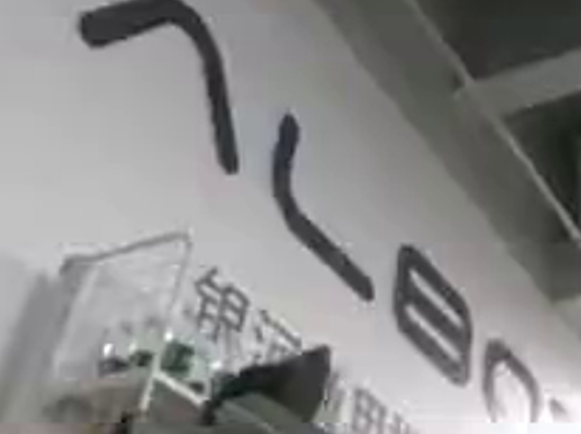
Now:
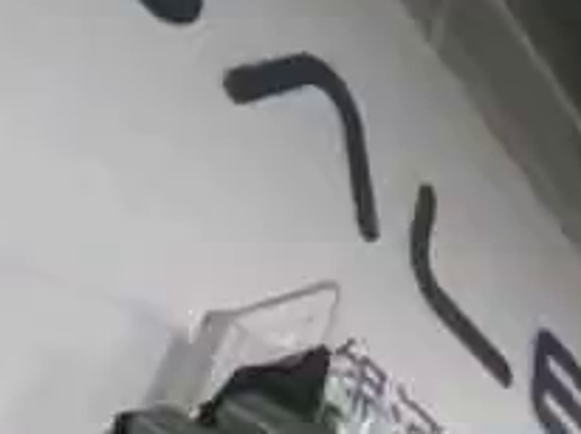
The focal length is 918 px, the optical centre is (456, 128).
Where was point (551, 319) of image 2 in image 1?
[413, 235]
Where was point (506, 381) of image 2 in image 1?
[368, 296]
